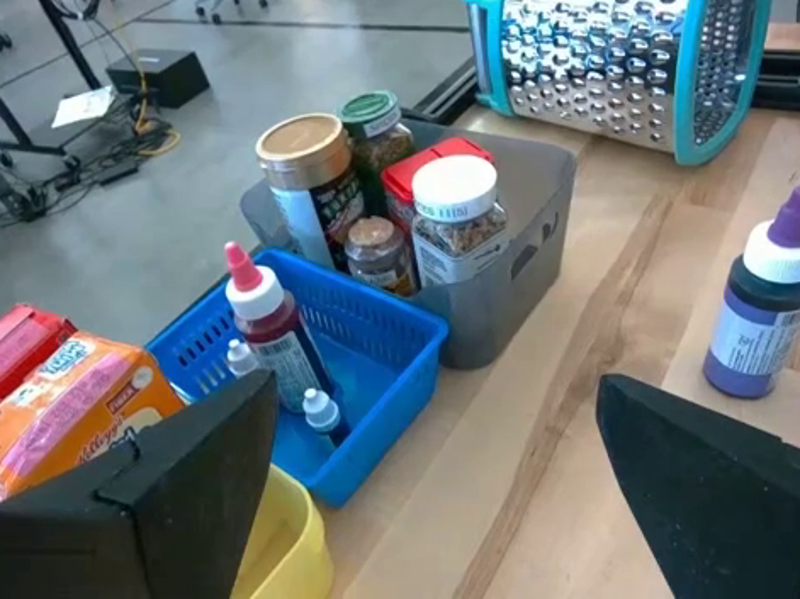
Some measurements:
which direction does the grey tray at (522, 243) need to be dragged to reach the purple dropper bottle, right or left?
Right
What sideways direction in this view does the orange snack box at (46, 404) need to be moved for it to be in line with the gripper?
Right
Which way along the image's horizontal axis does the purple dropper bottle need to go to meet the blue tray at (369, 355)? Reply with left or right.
Left
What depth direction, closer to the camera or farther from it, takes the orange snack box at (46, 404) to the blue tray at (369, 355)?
Farther
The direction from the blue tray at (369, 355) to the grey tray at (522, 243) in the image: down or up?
Up
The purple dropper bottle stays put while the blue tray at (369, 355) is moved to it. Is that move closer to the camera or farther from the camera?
Closer
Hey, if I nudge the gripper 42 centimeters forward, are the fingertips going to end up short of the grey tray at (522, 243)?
No
